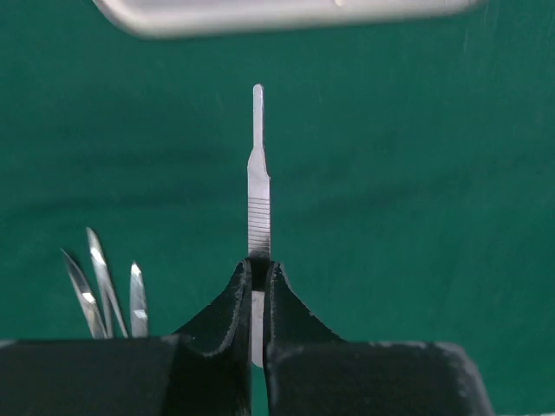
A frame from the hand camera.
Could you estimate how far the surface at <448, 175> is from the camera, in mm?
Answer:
249 mm
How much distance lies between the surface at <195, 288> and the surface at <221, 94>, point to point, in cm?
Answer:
14.5 cm
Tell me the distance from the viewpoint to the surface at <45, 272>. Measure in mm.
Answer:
248 mm
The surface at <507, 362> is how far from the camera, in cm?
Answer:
31.2 cm
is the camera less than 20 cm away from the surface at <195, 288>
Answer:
no
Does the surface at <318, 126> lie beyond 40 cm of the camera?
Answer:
no
